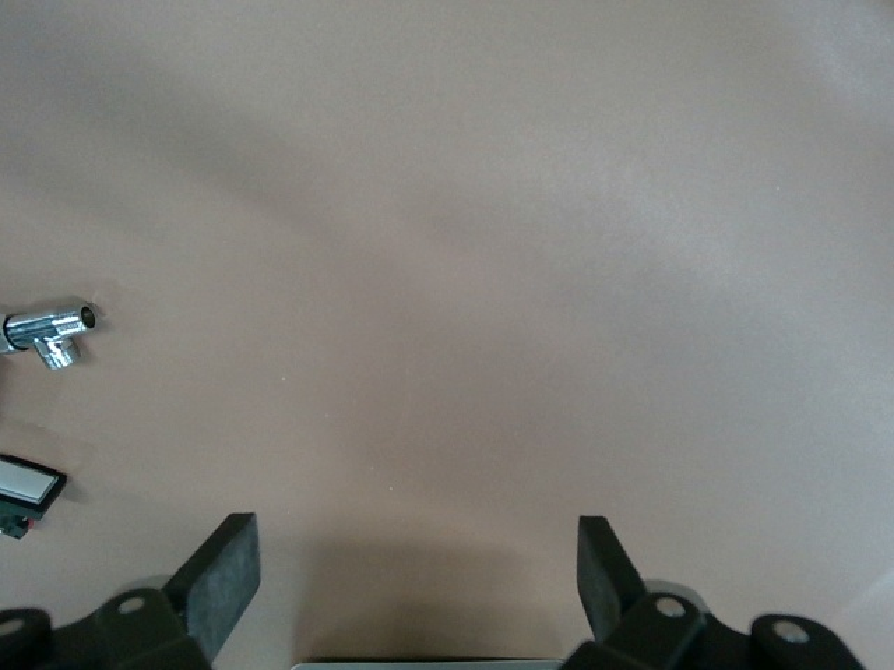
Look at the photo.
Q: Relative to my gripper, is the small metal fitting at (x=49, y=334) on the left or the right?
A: From what I can see, left.
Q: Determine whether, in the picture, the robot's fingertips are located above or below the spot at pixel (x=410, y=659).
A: The robot's fingertips appear above the spot at pixel (x=410, y=659) in the picture.
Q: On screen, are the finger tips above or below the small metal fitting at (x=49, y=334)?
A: In the camera image, the finger tips are below the small metal fitting at (x=49, y=334).
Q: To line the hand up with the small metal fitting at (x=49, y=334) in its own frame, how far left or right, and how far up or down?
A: Move the gripper 24.1 cm left and 5.1 cm up.
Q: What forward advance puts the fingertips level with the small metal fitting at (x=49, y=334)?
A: 17.5 cm or so.
